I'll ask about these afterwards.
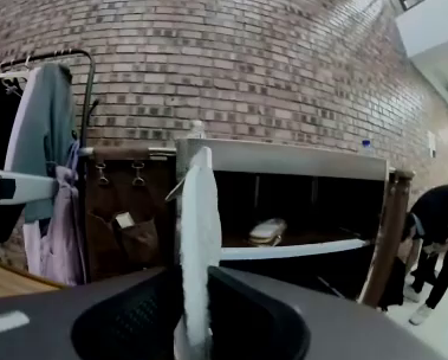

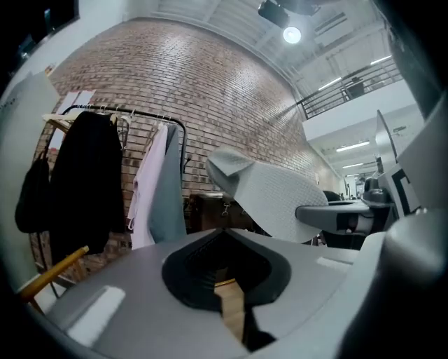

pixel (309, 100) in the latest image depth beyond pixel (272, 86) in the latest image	484 millimeters
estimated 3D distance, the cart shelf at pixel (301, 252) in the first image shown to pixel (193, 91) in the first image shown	864 millimeters
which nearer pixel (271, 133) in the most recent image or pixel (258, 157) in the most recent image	pixel (258, 157) in the most recent image
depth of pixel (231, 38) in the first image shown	894 millimeters
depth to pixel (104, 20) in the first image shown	691 millimeters
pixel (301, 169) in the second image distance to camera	1887 millimeters
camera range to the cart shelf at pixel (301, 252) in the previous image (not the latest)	535 millimeters
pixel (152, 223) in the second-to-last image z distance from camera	409 millimeters
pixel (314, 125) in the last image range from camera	2192 millimeters
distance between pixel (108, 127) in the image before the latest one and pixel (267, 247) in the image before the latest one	893 millimeters
